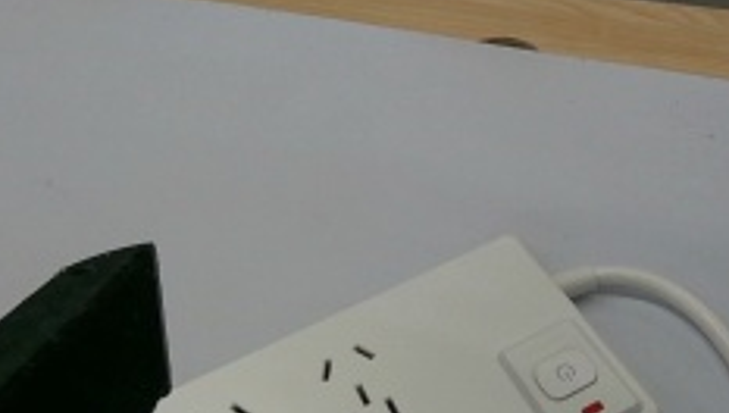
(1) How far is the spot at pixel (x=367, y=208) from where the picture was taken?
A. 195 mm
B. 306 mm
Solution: B.
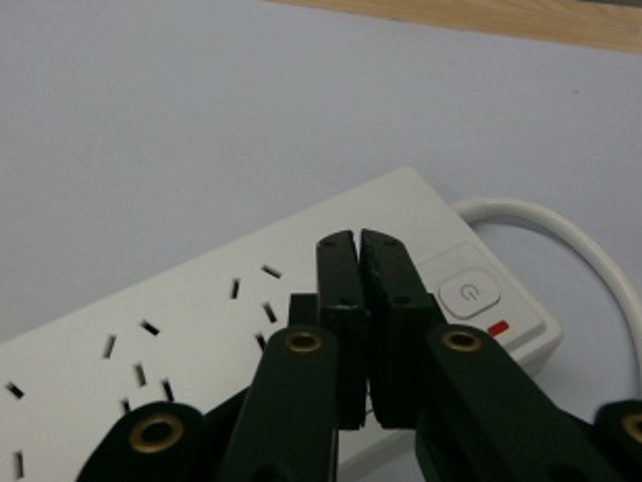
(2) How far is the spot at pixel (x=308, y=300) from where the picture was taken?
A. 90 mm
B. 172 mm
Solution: A.
